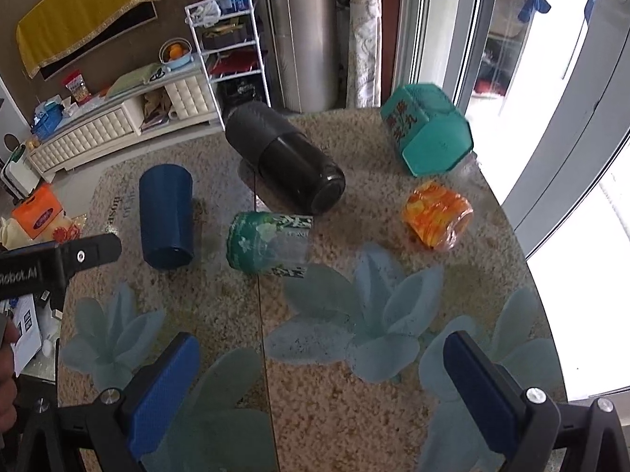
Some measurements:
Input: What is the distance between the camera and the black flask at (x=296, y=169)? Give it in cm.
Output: 29.8 centimeters.
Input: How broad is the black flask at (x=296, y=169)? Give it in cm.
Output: 6.9 centimeters.
